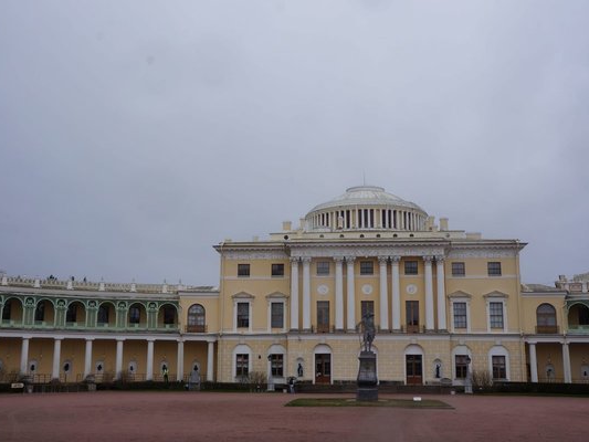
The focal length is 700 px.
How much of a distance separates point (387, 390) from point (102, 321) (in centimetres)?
2980

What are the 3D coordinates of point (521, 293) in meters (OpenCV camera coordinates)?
(20.74, 6.63, 64.16)

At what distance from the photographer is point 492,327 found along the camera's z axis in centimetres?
6400

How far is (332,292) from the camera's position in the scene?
6555cm

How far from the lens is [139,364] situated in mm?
68363

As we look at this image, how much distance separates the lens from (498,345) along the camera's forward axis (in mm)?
63348

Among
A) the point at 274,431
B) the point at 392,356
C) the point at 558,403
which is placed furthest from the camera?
the point at 392,356

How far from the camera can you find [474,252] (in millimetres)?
65671

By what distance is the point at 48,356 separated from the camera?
215 feet

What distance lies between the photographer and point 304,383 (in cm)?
5702

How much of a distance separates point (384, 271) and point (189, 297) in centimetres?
1908

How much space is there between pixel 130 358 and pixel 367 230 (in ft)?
86.6

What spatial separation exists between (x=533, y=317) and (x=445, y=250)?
989cm

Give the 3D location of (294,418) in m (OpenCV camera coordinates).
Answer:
(0.00, 8.47, 29.96)

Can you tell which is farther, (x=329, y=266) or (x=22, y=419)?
(x=329, y=266)

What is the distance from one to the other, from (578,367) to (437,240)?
17.5 meters

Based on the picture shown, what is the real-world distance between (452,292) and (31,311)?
38.7m

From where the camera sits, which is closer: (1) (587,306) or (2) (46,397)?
(2) (46,397)

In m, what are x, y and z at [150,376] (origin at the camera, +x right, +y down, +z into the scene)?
(-13.41, 14.50, 64.95)

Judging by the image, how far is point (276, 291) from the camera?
66.9m

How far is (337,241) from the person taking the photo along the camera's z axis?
6493 centimetres

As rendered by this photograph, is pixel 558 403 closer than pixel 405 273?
Yes

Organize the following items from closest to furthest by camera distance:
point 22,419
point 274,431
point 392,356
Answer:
point 274,431, point 22,419, point 392,356
